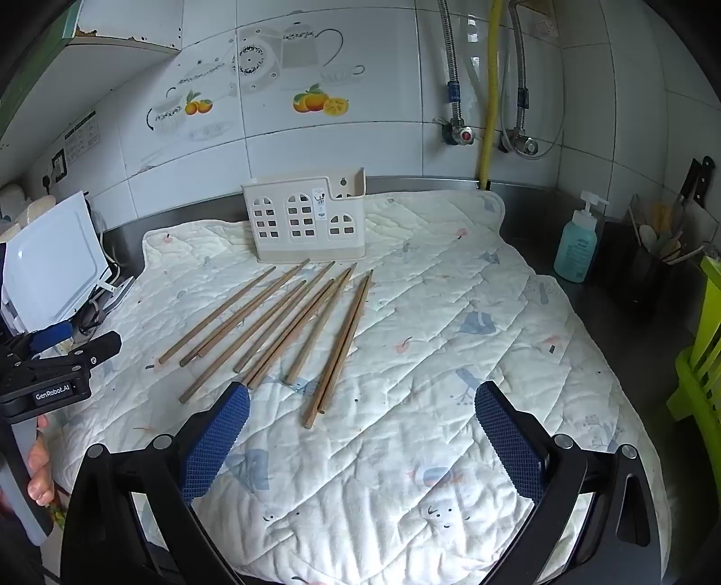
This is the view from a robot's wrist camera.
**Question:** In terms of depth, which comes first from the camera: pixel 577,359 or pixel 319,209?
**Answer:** Pixel 577,359

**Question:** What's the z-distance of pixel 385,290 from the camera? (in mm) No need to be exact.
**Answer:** 371 mm

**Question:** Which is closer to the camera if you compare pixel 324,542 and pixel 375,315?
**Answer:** Pixel 324,542

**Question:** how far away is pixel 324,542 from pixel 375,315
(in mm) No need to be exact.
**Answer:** 249 mm

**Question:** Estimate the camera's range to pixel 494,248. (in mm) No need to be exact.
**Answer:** 464 mm

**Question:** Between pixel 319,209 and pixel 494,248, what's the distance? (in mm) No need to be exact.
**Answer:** 320 mm

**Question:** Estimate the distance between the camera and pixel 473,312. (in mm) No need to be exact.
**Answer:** 320 mm

